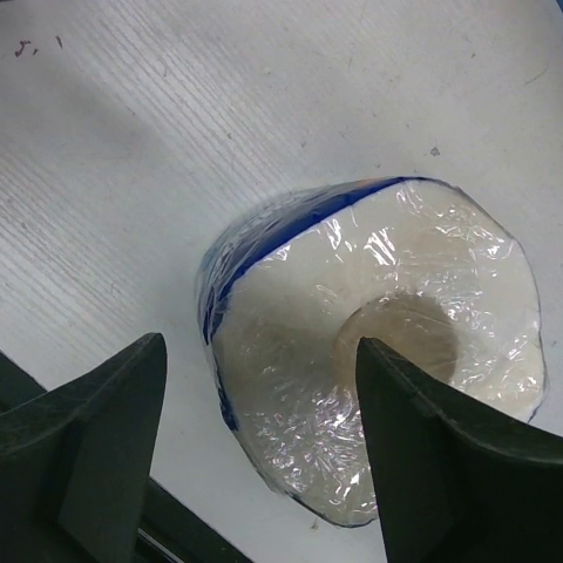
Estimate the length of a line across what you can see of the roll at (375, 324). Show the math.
Physical size ~ 10.1 cm
Endpoints: (225, 421), (512, 238)
Size in pixels = sqrt((512 - 225)**2 + (421 - 238)**2) = 340 px
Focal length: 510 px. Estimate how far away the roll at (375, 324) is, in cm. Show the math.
Distance = focal length * physical size / size in pixels = 510 * 10.1 / 340 = 15.2 cm
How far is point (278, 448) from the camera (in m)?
0.148
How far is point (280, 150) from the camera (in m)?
0.249
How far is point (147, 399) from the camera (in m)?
0.125
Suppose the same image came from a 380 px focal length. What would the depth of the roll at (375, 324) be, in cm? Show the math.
Distance = focal length * physical size / size in pixels = 380 * 10.1 / 340 = 11.3 cm
